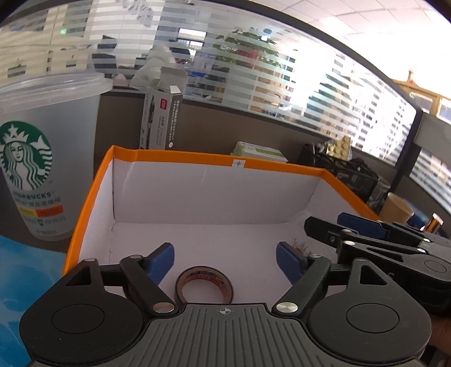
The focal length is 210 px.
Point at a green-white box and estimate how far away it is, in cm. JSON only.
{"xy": [260, 152], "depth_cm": 38.7}
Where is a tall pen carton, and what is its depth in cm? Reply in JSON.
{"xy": [161, 119], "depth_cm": 30.5}
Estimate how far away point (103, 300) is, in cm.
5.7
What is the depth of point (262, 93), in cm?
36.6
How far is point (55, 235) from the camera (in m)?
0.18
